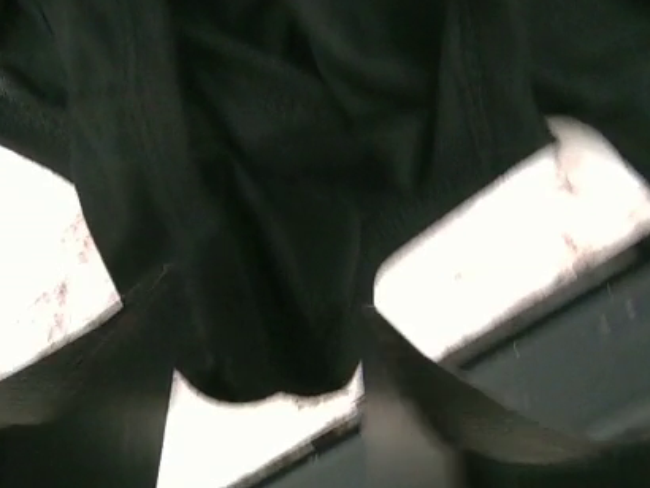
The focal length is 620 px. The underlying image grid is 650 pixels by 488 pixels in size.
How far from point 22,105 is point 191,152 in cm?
5.1

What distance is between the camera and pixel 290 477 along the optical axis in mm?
217

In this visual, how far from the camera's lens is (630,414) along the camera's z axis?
0.211m

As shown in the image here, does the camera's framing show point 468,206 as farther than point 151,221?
Yes

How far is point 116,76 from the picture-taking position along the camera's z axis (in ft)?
0.451

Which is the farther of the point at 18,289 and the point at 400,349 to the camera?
the point at 18,289

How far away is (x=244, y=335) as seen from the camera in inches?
6.57

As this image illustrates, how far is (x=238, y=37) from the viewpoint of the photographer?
139 millimetres

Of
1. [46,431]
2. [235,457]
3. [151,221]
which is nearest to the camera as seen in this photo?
[46,431]

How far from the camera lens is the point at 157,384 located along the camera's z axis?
12.3cm

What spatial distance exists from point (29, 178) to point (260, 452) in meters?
0.118

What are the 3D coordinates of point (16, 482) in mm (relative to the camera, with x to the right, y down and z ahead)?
(-31, 24, 61)

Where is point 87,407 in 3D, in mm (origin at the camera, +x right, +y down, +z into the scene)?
(-34, 23, 87)

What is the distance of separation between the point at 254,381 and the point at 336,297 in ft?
0.109

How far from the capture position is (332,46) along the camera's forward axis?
136mm

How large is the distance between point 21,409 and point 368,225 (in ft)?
0.340

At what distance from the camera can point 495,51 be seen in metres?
0.120

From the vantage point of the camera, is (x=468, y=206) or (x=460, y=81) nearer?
(x=460, y=81)

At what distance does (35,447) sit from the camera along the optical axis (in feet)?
0.227

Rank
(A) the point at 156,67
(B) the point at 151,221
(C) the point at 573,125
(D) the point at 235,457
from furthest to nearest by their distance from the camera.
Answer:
(D) the point at 235,457, (C) the point at 573,125, (B) the point at 151,221, (A) the point at 156,67

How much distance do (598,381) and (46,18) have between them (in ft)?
0.641

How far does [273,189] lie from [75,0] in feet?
0.212

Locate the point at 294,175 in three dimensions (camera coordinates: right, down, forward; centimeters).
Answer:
(-0.8, -1.8, 16.2)
